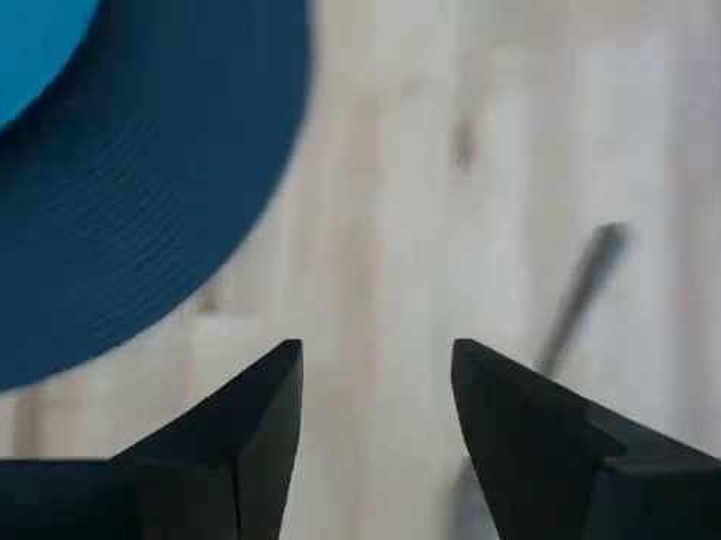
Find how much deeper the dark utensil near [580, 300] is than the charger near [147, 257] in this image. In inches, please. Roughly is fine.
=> 3 in.
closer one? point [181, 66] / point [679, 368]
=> Point [181, 66].
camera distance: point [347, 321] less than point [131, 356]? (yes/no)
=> No.
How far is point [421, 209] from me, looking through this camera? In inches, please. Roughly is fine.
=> 11 in.
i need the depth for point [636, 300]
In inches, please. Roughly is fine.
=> 12 in.
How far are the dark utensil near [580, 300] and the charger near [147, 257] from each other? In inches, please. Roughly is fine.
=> 9 in.
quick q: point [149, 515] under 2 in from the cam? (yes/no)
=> Yes.
